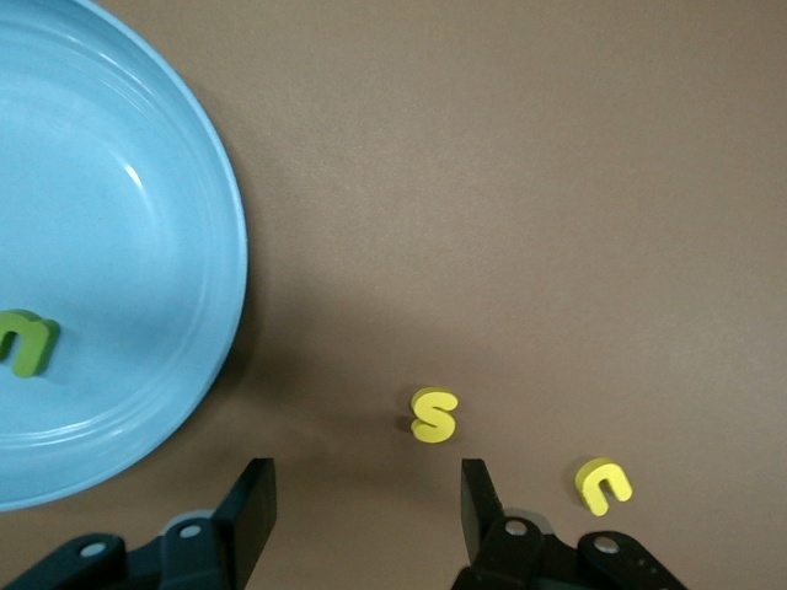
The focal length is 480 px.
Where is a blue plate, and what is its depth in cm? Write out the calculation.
Location: (124, 230)
Edges: (123, 25), (123, 468)
Size in pixels = 468 − 25 = 443 px
Physical size ≈ 16.4 cm
Distance = focal length × physical size / size in pixels = 480 × 16.4 / 443 = 17.8 cm
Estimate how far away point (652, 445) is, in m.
0.24
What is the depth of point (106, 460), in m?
0.19
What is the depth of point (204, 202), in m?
0.19
